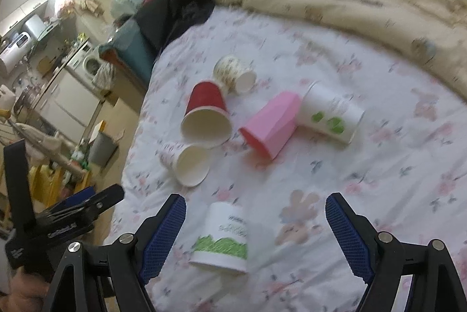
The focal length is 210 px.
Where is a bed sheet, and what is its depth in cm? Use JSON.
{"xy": [425, 166], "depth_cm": 20.1}
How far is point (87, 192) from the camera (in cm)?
24.4
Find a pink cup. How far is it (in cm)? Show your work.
Position in the image: (270, 129)
Endpoints: (262, 108), (290, 137)
Size in pixels = sqrt((290 - 262)^2 + (137 - 108)^2) = 40 px
Real size: about 5.7 cm
Distance from the camera = focal length * real size / size in pixels = 210 * 5.7 / 40 = 29.9 cm
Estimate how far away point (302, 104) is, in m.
0.273
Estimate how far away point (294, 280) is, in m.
0.199
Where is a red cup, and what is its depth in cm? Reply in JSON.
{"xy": [207, 126], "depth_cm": 33.6}
